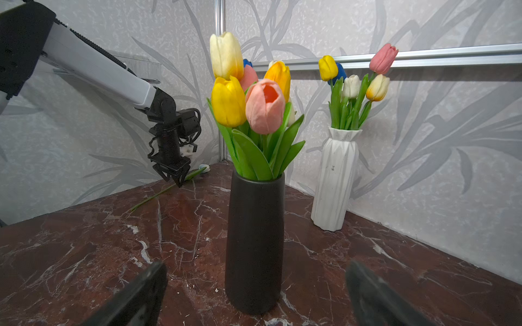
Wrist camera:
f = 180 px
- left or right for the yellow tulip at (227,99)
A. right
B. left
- B
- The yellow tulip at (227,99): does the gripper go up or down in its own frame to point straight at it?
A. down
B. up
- B
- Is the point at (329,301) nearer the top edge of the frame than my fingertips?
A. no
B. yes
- A
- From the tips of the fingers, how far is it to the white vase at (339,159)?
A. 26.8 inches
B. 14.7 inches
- B
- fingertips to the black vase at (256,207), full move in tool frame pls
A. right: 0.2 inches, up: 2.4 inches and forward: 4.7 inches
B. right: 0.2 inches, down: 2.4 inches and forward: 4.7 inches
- B
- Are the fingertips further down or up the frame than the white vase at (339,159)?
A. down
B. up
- A
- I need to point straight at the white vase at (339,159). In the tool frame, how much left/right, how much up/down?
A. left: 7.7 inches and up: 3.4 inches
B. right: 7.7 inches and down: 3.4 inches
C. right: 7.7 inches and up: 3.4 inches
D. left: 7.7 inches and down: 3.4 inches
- B
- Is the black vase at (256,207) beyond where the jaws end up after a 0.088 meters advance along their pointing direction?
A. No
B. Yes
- B
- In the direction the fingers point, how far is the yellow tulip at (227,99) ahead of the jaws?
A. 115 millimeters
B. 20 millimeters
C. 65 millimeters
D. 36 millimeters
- A
